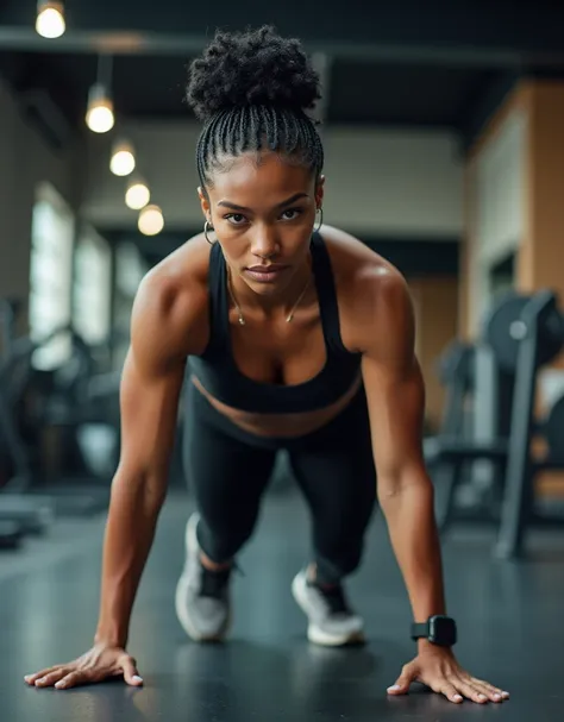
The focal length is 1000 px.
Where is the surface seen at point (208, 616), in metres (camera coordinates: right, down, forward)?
(-0.15, 0.53, 2.09)

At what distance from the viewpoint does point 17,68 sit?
7.31m

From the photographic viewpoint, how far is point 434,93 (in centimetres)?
869

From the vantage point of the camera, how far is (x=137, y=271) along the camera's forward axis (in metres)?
12.8

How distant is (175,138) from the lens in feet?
31.2

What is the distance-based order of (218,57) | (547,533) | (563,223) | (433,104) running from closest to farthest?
(218,57)
(547,533)
(563,223)
(433,104)

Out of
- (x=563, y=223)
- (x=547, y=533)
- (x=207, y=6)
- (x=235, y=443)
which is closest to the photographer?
(x=235, y=443)

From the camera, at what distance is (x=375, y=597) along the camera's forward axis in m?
2.74

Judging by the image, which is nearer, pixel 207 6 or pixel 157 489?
pixel 157 489

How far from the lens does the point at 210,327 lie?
1657mm

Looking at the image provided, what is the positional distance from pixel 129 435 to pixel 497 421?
3.53 m

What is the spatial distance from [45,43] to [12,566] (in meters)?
3.44

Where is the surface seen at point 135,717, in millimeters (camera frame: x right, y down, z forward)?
(-213, 517, 1444)

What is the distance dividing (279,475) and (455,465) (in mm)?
2968

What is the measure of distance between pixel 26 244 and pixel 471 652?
621 cm

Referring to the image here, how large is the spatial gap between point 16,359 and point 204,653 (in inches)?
131

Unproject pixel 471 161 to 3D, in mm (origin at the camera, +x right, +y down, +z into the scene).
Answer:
(1801, -1897, 9469)

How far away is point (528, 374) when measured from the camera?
3.95 m

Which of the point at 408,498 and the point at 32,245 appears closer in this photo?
the point at 408,498

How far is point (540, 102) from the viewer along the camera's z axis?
7320 millimetres

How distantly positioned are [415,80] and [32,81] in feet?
10.2

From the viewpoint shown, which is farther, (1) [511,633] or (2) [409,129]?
(2) [409,129]

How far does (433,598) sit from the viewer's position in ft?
5.30
